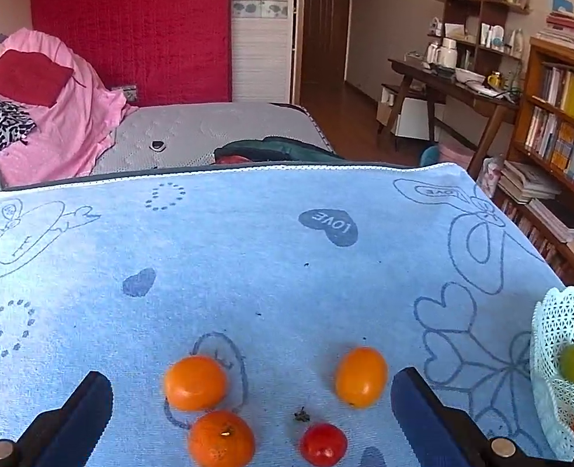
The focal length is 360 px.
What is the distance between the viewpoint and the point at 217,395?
20.6 centimetres

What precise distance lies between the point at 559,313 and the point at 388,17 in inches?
164.49

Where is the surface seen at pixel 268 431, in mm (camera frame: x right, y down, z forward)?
(-10, 126, 207)

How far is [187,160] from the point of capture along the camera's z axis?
1.350 metres

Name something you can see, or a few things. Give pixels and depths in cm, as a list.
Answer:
- blue towel-covered tabletop (256,266): 33.7 cm

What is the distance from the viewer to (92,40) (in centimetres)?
237.5

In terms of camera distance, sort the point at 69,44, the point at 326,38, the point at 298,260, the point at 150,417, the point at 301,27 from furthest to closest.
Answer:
1. the point at 326,38
2. the point at 301,27
3. the point at 69,44
4. the point at 298,260
5. the point at 150,417

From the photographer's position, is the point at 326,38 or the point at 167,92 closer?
the point at 167,92

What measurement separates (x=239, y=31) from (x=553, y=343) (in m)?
3.259

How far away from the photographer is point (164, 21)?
2.413m

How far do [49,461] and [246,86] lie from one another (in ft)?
11.017

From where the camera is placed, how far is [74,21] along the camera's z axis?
2.271 metres

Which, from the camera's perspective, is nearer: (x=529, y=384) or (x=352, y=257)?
(x=529, y=384)

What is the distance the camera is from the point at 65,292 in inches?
11.09

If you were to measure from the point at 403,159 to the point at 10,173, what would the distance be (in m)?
2.522

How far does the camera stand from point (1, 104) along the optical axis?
0.969 m

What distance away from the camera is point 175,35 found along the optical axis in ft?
8.148

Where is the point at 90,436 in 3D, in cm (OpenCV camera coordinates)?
(-5.6, 5.7, 7.9)
